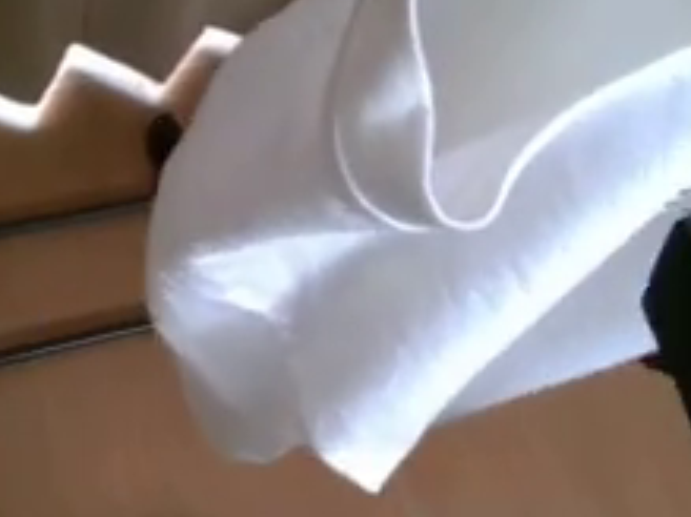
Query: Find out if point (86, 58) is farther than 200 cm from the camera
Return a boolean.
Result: False
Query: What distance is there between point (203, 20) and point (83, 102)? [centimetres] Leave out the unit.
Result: 21.1
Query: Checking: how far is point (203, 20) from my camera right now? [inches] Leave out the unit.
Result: 51.6
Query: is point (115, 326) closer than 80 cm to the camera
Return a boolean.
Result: False
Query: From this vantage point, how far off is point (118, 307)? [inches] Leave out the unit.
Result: 50.3
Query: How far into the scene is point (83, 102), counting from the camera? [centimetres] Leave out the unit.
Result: 138.4
